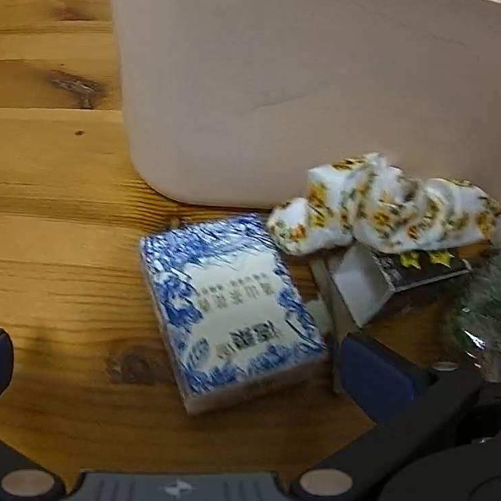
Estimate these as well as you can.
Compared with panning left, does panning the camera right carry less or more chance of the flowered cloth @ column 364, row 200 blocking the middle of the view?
more
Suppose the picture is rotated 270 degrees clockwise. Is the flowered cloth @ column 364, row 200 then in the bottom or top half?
top
